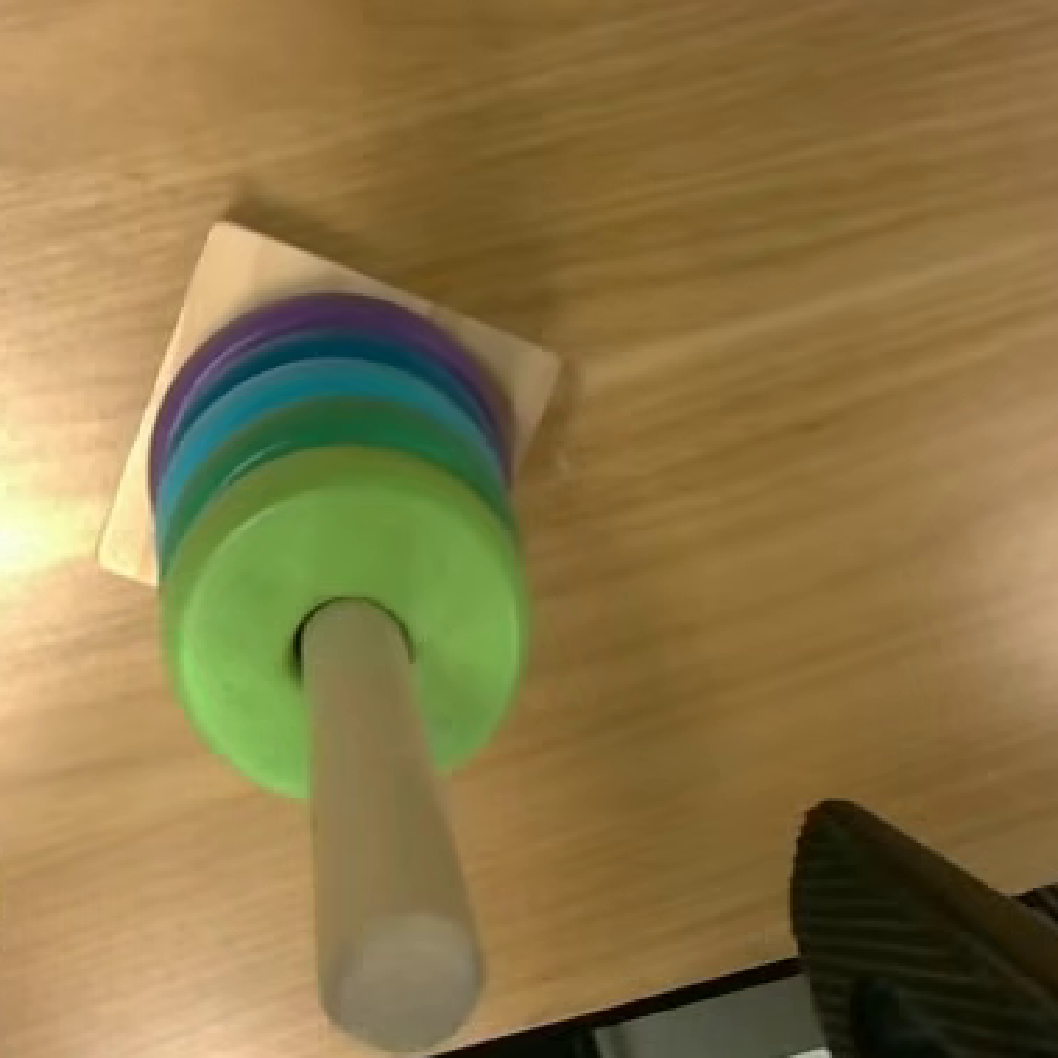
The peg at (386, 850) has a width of 1.3 centimetres.
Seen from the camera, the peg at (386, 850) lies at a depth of 9.7 centimetres.
